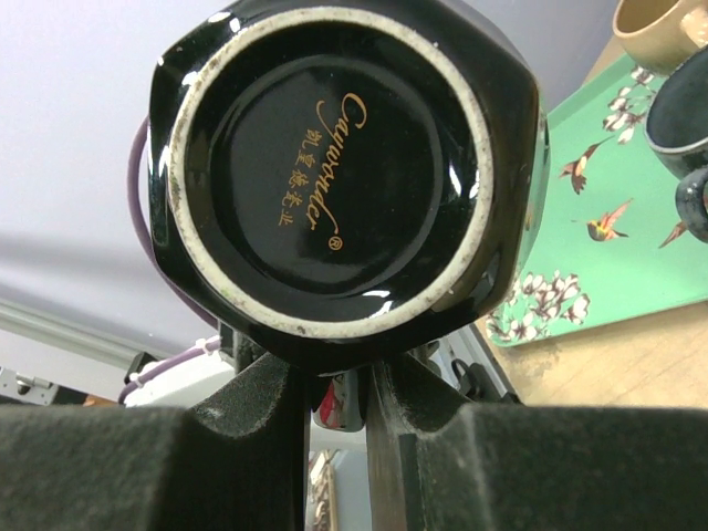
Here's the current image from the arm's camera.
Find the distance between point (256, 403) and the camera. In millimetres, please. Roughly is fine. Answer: 78mm.
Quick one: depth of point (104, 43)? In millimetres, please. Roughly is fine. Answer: 564mm.
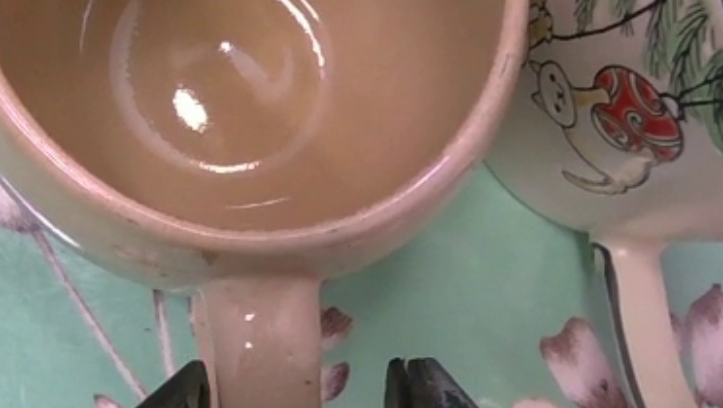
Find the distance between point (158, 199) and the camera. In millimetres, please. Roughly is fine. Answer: 156mm.
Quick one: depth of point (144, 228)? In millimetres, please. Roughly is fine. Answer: 106mm.
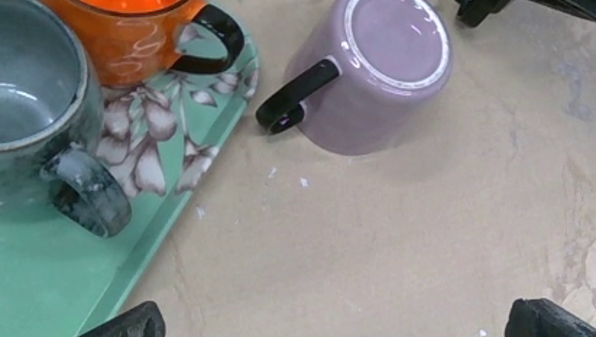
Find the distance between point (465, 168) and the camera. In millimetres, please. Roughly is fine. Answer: 462mm.
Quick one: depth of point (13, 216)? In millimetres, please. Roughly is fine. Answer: 350mm.
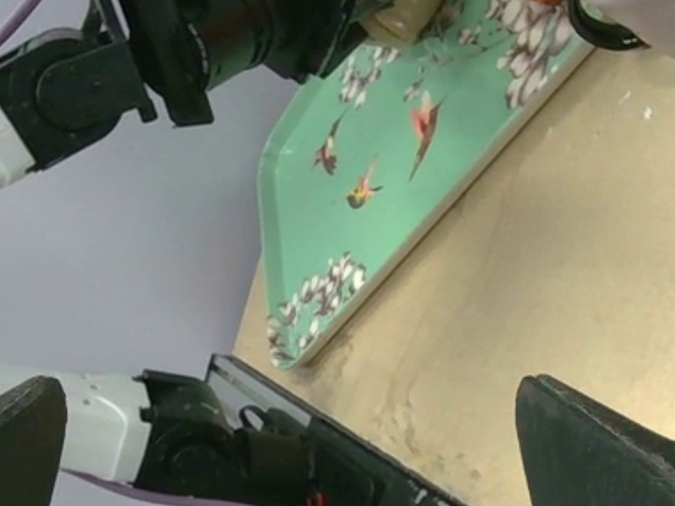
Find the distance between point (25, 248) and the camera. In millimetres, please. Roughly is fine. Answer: 755mm.
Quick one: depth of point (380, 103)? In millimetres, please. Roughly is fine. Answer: 671mm.
